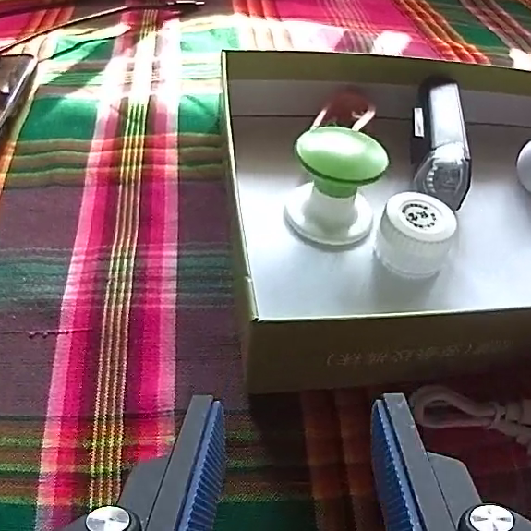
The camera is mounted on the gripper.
**Does the left half of the photo contain less or more of the white knob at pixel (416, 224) than the right half?**
Less

**To centre the white knob in the photo, should the camera be panned right or left?**
Right

